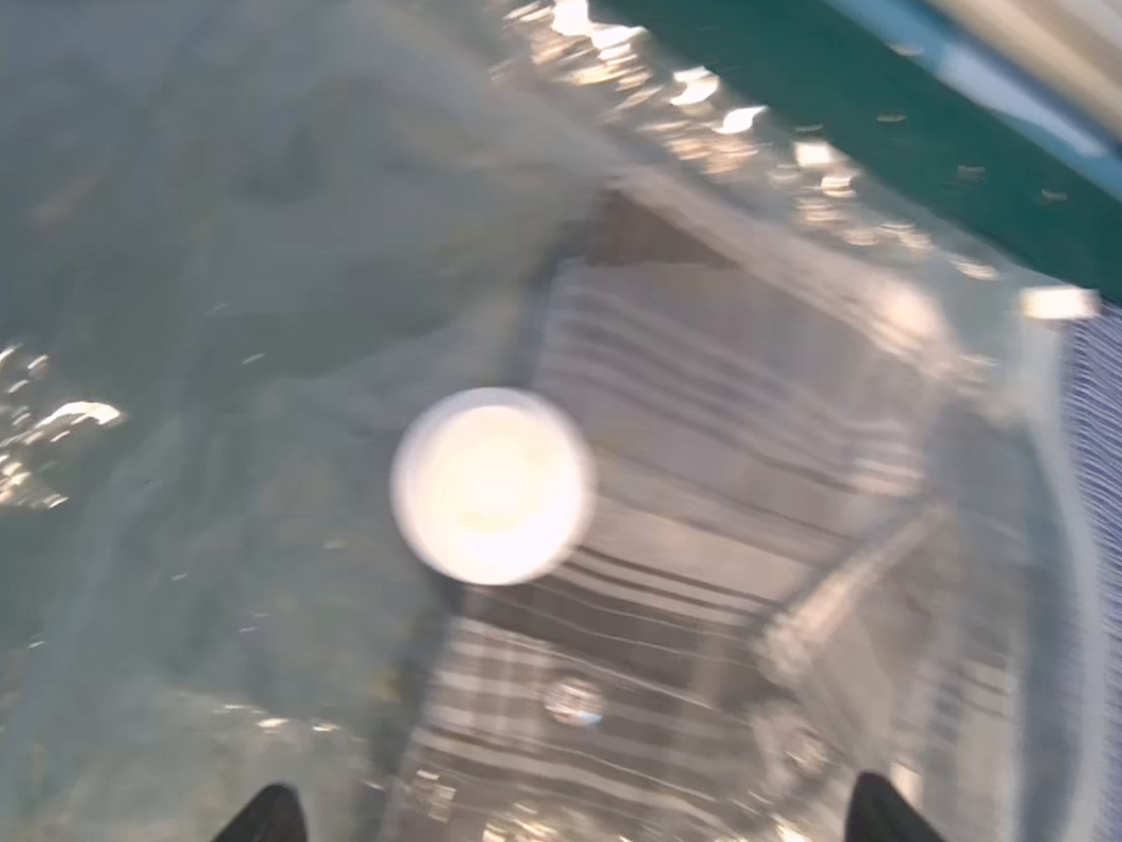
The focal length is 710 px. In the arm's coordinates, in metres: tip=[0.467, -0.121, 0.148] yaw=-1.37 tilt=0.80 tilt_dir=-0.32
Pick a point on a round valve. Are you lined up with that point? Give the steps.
Round valve: at (492, 487)
Spot straight below the gripper: (383, 614)
Offset right in the image ~ 0.030 m
Offset up in the image ~ 0.034 m
Image right, in the arm's axes = (cos(yaw), sin(yaw)) = (cos(-1.37), sin(-1.37)) = (0.199, -0.980)
Image up, in the arm's axes = (-sin(yaw), cos(yaw)) = (0.980, 0.199)
Move = offset right * image right + offset up * image up = 0.030 * (0.199, -0.980) + 0.034 * (0.980, 0.199) = (0.039, -0.023) m
New position = tip + move = (0.467, -0.121) + (0.039, -0.023) = (0.506, -0.144) m
Distance to move = sqrt(0.039**2 + (-0.023)**2) = 0.045 m
Lined up (within 0.02 m)? 0.045 >= 0.02, so no
